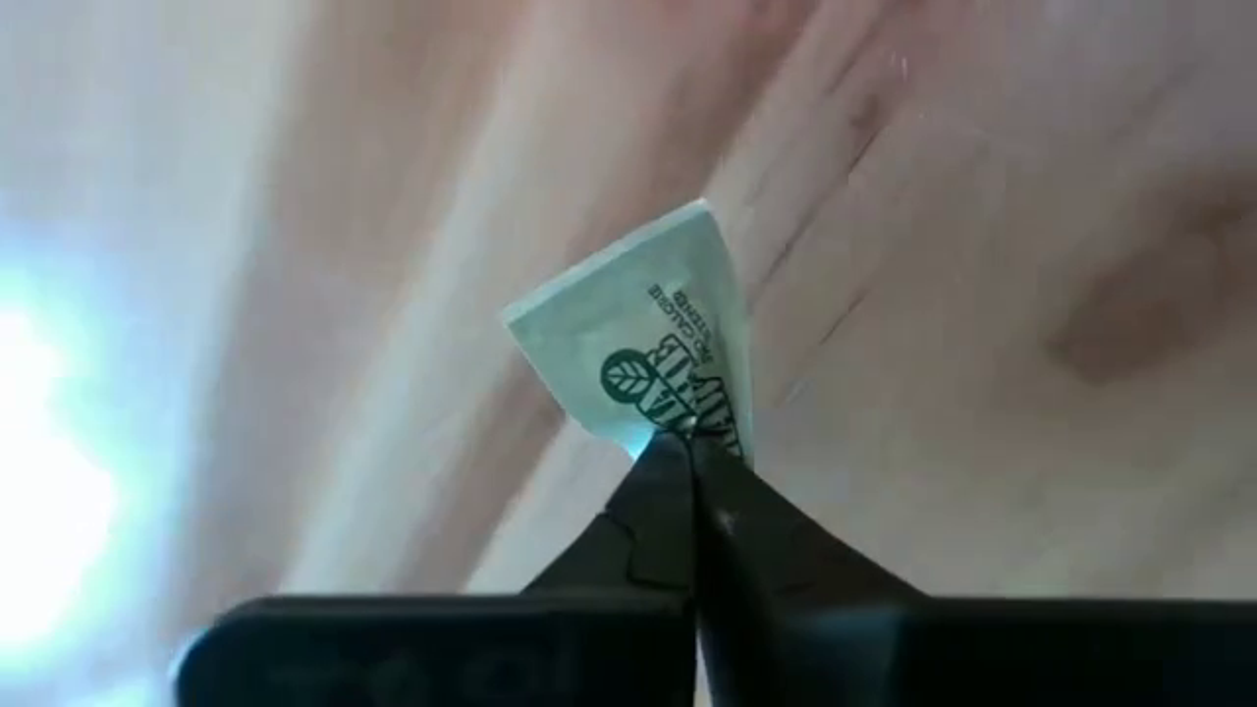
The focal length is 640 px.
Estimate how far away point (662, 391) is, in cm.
10.9
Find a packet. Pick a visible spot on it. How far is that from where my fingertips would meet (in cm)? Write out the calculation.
Where the fingertips would meet: at (691, 472), depth ≈ 11.0 cm
Packet: at (649, 356), depth ≈ 10.8 cm
Forward = object depth - fingertip depth = 10.8 - 11.0 = -0.2 cm
Right of the fingertips ≈ -0.7 cm
Down from the fingertips ≈ -2.0 cm
Distance = √(forward² + right² + down²) = √((-0.2)² + (-0.7)² + (-2.0)²) = 2.1 cm
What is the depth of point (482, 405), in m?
0.133
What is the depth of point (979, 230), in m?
0.094
